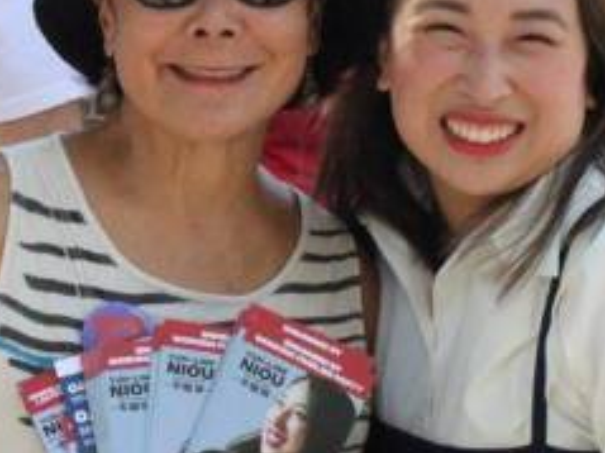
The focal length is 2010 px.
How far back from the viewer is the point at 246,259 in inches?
88.3

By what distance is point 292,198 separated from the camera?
7.82 ft

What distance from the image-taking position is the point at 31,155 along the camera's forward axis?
2.20 meters

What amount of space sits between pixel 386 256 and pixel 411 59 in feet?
0.78

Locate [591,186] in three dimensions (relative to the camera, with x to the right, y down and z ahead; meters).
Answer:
(0.31, -0.04, 2.16)

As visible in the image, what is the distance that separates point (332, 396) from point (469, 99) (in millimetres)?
363

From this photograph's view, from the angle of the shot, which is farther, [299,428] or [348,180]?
[348,180]

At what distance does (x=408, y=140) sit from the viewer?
2.24 metres

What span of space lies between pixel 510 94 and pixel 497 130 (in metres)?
0.04

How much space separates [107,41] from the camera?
89.2 inches

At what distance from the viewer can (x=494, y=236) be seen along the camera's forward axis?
214 cm

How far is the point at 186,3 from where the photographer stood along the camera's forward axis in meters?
2.16

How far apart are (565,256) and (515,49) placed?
244 mm

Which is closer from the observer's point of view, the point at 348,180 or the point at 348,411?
the point at 348,411

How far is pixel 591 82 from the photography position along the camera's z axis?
7.37 feet

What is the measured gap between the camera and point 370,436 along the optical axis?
2261 millimetres

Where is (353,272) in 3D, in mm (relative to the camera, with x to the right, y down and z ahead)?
(58, 52, 2299)

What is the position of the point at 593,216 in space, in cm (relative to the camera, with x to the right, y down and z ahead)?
(30, -1, 209)

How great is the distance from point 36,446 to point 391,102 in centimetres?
62

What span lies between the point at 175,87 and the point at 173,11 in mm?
82
